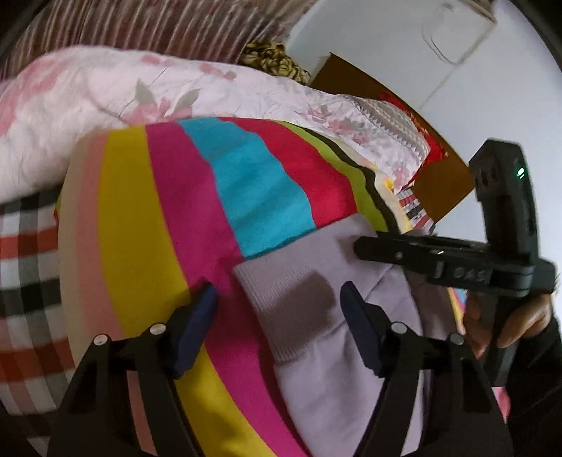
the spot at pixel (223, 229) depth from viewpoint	5.1 in.
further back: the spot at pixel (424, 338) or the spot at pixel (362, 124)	The spot at pixel (362, 124).
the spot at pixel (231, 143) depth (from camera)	7.2 in.
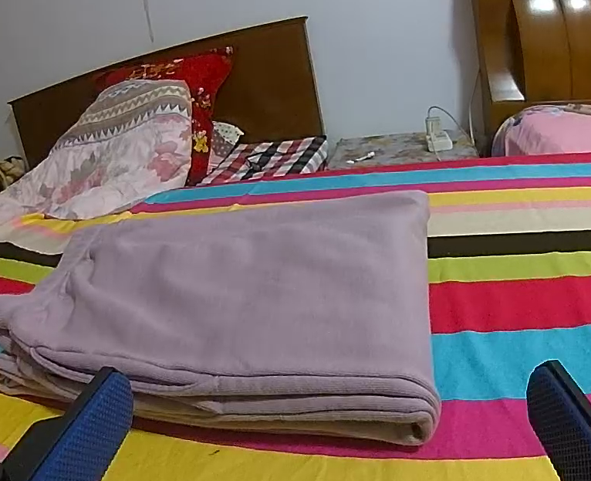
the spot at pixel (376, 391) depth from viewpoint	8.5 in.
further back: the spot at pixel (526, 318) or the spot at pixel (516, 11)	The spot at pixel (516, 11).
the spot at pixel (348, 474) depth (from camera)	8.4 in.
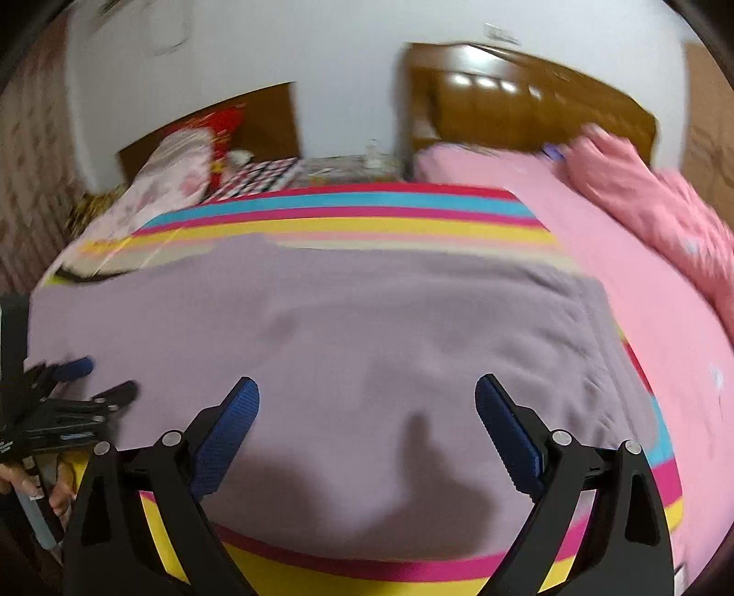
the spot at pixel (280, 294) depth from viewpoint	10.2 in.
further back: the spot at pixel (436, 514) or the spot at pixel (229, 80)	The spot at pixel (229, 80).
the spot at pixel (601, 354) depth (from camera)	6.5 in.
